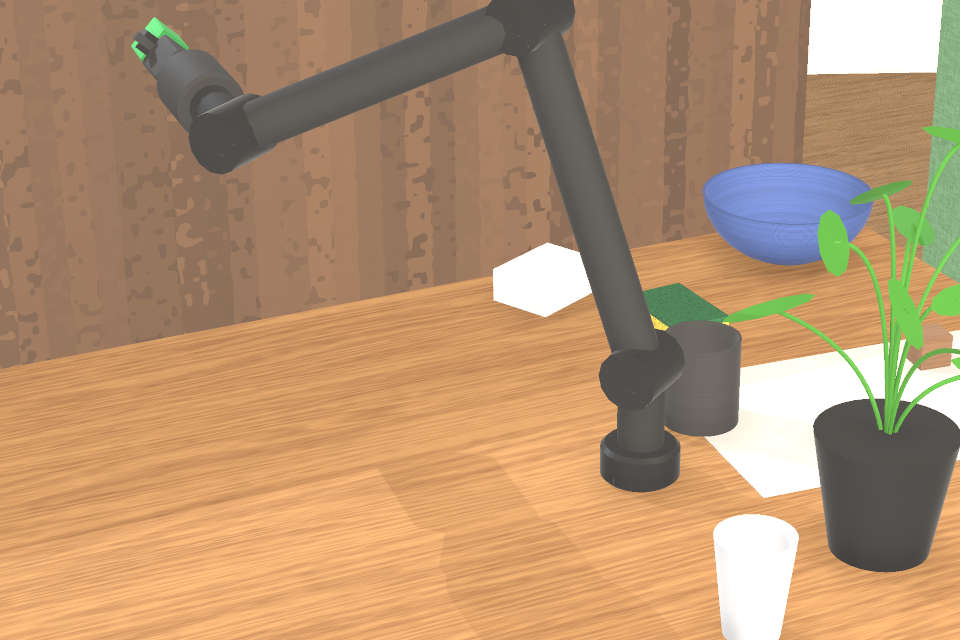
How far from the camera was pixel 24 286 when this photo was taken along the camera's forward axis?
2.335 meters

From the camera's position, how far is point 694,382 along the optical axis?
2071 mm

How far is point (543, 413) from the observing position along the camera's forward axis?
214.4 cm

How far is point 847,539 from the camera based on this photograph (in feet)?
6.114

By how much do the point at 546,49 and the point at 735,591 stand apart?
1.639 ft

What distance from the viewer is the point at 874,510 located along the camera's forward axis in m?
1.831

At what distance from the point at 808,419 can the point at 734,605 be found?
0.416m

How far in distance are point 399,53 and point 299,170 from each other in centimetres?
54.0

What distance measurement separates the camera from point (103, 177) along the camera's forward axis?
2326 mm

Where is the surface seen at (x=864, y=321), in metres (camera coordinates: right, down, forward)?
(0.413, 0.002, 2.332)

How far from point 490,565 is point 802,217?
0.839m

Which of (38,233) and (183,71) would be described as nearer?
(183,71)

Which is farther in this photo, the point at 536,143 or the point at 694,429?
the point at 536,143

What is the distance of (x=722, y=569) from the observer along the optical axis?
1.741 meters

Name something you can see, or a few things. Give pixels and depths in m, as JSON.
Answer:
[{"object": "box", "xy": [541, 280], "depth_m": 2.345}, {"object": "block", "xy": [931, 342], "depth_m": 2.209}]

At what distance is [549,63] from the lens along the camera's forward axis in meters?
1.894

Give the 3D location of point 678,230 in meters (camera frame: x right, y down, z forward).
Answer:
(0.243, -0.110, 2.665)

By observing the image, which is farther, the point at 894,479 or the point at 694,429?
the point at 694,429
